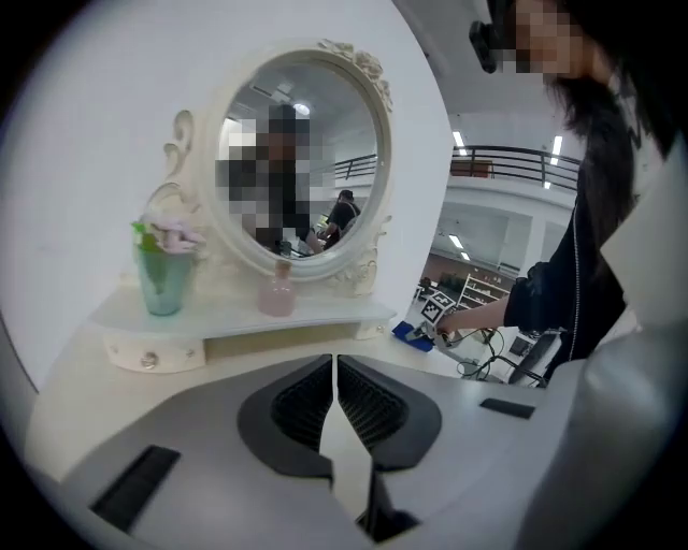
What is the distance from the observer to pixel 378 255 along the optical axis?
0.585 m

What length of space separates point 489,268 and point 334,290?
18.880 ft

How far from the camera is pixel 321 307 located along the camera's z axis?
0.417m

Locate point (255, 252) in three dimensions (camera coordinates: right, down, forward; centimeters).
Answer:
(-17.3, -4.5, 30.3)

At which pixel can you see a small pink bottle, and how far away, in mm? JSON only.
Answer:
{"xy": [278, 292], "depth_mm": 302}

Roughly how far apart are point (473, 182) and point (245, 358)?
3.299 m

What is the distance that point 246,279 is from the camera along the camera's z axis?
311 mm

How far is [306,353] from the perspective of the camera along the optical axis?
34.9cm

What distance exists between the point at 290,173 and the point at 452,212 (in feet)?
11.648

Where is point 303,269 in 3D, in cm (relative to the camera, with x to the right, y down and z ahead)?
(-9.4, -1.6, 39.8)

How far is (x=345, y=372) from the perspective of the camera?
92 mm

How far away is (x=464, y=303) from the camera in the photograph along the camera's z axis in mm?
4635

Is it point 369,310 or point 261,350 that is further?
point 369,310

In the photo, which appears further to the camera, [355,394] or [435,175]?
[435,175]

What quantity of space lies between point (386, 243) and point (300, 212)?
34.8cm

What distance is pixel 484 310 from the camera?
34.3cm

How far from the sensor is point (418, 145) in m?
0.538

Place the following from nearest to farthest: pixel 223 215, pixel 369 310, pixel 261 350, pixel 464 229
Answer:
pixel 223 215, pixel 261 350, pixel 369 310, pixel 464 229
